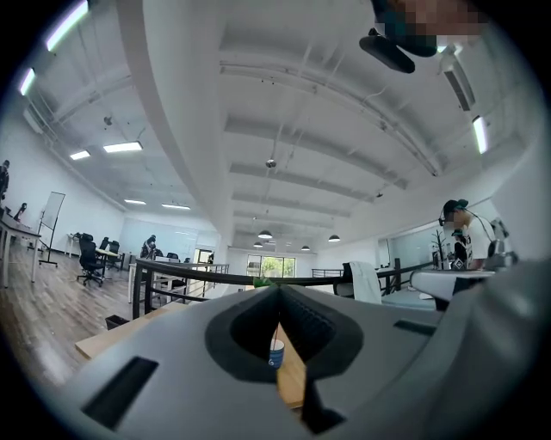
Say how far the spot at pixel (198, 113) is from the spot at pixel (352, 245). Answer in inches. approx 286.7 inches
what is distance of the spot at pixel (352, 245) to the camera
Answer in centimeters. It's about 597.8 centimeters away.
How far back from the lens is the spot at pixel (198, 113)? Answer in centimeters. 117.7 centimeters or so.
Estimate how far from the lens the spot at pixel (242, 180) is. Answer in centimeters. The camera is 420.7 centimeters from the spot at pixel (242, 180).
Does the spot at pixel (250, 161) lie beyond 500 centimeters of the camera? No
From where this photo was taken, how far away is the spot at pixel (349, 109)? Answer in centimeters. Roughly 166.8 centimeters.
